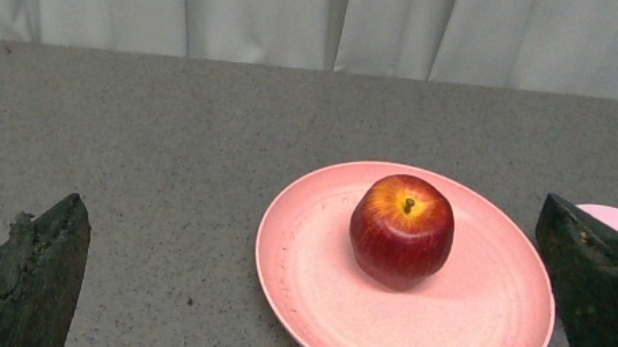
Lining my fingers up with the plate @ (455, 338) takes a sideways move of 136 mm right.
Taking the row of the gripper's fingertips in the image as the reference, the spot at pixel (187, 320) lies below it.
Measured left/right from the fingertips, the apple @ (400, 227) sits 94 mm right.
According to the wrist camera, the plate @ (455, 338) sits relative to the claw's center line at 274 mm down.
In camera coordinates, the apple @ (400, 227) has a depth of 391 mm.
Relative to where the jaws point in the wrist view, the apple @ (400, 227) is 200 mm down.
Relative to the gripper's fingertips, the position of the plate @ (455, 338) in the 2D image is lower.
